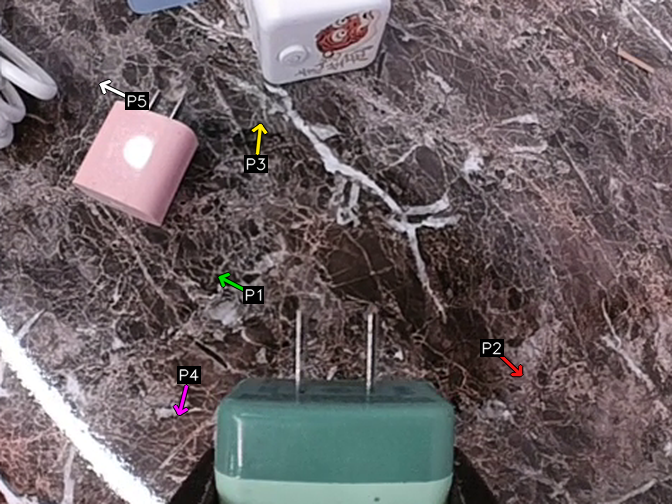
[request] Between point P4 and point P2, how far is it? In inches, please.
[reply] 6.2 in
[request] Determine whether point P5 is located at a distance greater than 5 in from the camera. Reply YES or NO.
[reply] YES
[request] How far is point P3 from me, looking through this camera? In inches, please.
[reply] 8.9 in
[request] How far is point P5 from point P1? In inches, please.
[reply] 4.7 in
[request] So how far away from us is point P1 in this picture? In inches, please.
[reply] 8.3 in
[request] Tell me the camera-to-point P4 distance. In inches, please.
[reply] 7.8 in
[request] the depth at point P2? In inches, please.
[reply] 8.5 in
